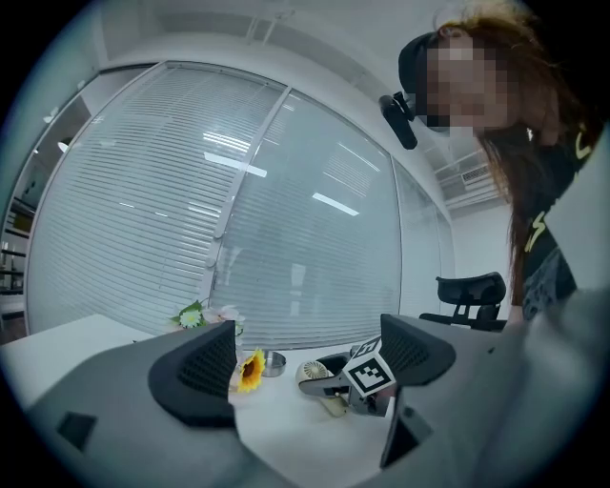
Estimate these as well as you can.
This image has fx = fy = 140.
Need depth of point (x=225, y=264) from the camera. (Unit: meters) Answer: about 0.45 meters
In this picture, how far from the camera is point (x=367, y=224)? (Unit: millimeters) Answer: about 810 millimeters
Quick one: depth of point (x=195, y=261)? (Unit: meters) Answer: about 0.40 meters
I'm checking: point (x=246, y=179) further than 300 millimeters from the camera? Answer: yep
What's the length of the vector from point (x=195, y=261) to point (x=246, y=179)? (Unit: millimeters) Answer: about 364 millimeters
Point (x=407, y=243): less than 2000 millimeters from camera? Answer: yep
